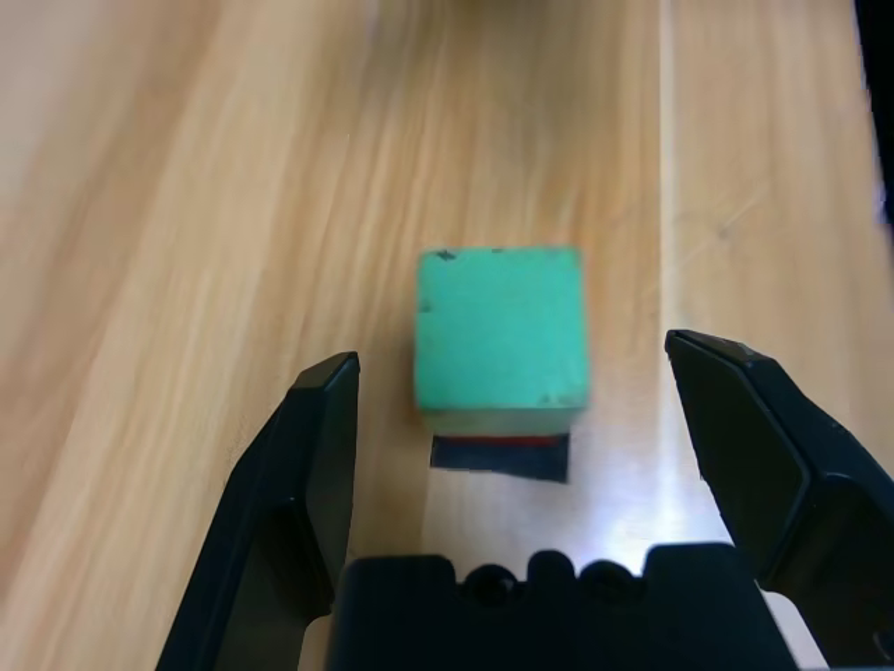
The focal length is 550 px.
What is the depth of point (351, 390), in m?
0.12
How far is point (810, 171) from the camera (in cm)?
23.6
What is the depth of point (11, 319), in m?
0.22
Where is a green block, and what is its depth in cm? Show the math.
Pixel: (500, 369)
Endpoints: (416, 341), (585, 341)
Size in the image = 585 - 416 = 169 px
Real size ≈ 4.1 cm
Depth = focal length × real size / size in the image = 550 × 4.1 / 169 = 13.3 cm
